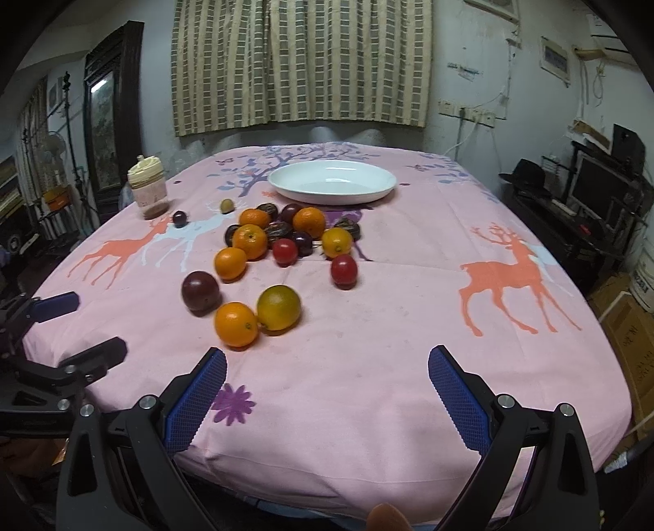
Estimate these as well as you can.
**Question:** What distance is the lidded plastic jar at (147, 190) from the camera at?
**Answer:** 38.7 centimeters.

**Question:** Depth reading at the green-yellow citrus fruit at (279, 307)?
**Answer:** 20.1 centimeters.

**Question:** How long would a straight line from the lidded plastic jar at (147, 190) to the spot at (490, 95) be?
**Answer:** 156.7 centimeters.

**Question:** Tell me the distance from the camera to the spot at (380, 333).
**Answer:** 20.8 centimeters.

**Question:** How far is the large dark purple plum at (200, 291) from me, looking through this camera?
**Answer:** 21.5 centimeters.

